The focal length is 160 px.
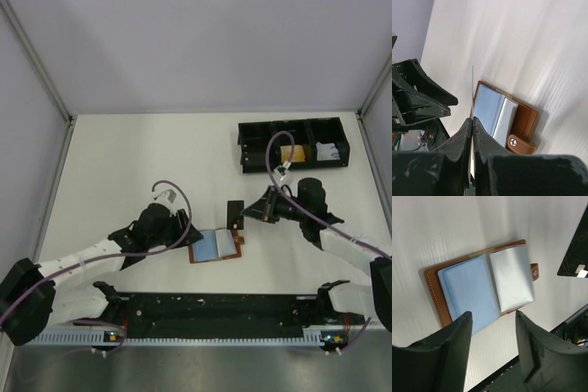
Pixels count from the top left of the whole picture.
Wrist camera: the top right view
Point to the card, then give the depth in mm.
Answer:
(472, 87), 342 mm

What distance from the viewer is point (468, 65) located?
38.5cm

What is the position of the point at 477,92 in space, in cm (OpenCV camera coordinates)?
(-2.6, -1.2, 33.6)

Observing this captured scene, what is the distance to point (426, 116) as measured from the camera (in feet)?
0.842

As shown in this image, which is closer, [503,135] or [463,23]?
[503,135]

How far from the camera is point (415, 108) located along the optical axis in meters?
0.252

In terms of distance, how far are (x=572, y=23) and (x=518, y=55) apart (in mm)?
86

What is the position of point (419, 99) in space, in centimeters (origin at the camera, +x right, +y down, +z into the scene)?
(-11.2, 0.2, 24.4)

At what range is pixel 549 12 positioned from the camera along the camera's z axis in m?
0.231

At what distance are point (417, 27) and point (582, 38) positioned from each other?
682 mm

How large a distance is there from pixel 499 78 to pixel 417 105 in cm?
15.1

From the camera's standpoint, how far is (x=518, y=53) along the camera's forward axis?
269 millimetres

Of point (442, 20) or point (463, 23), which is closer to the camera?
point (463, 23)

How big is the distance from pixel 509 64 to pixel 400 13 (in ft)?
1.934

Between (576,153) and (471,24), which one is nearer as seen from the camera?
(576,153)

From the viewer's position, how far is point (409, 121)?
0.255 metres

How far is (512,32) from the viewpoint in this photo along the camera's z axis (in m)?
0.282

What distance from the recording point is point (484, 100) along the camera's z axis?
1.033 ft
